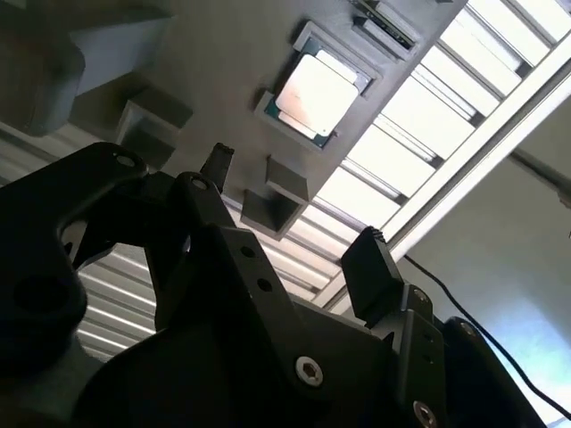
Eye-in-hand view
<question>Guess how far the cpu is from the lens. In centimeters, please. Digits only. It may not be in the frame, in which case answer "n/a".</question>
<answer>21.8</answer>
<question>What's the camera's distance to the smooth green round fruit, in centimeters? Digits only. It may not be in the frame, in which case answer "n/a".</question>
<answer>n/a</answer>
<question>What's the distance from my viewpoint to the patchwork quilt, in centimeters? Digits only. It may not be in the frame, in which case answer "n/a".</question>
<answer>n/a</answer>
